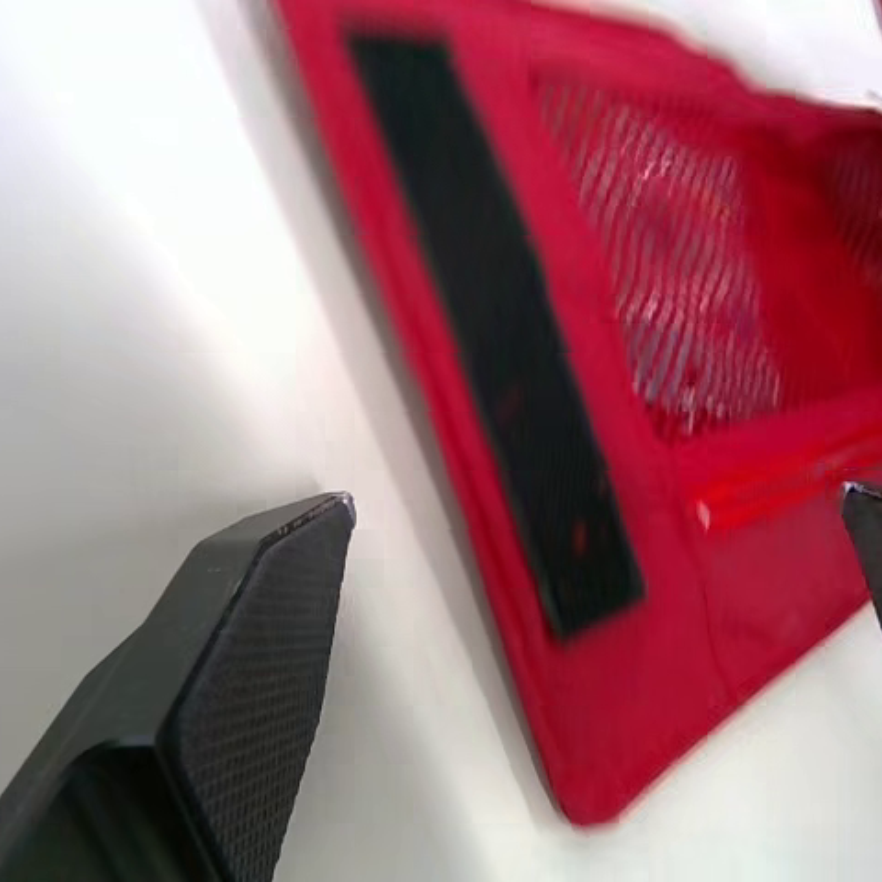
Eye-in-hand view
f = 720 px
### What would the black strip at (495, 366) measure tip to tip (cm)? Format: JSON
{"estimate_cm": 10.7}

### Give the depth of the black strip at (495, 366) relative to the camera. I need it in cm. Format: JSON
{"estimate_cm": 11.8}

